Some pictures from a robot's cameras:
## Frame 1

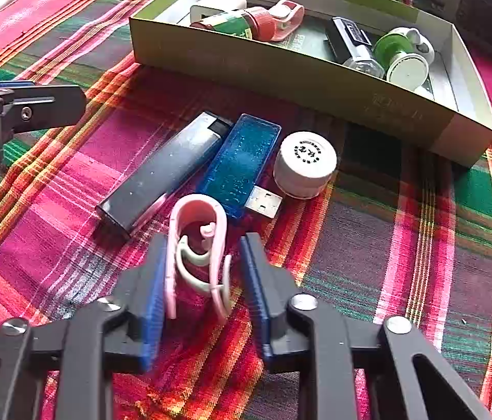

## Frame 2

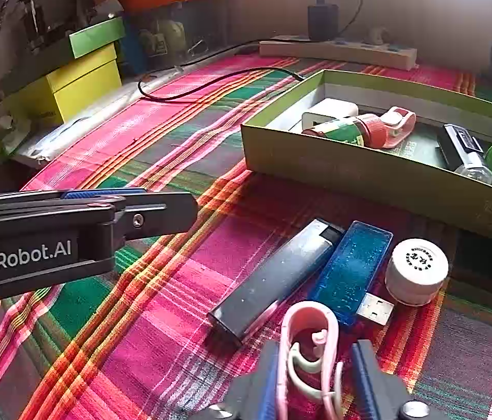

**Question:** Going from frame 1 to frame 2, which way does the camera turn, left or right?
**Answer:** Left.

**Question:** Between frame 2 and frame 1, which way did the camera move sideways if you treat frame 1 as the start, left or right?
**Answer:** Left.

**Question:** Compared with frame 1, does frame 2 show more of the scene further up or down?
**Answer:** Up.

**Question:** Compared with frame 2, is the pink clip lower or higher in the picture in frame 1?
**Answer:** Higher.

